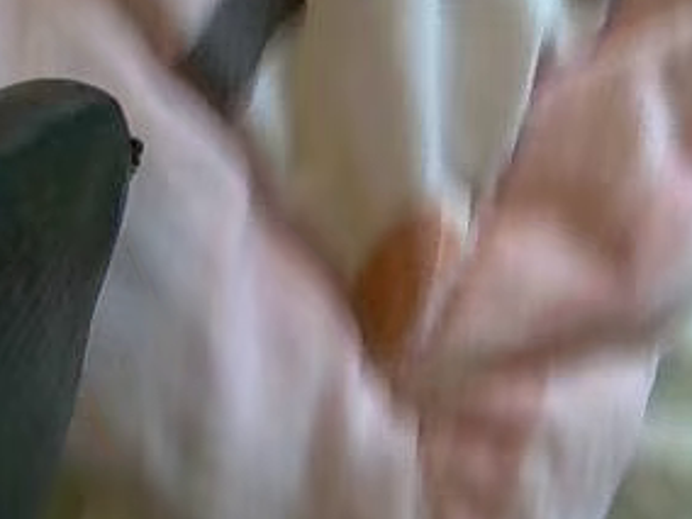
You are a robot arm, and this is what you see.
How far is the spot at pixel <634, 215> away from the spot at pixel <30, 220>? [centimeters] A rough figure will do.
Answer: 9
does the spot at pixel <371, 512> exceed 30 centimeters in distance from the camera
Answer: No
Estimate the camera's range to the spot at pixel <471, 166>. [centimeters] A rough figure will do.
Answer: 13
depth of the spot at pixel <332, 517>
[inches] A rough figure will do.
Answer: 5
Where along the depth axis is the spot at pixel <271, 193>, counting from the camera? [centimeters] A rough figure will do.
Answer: 12
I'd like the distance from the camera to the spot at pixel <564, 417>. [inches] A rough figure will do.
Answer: 6
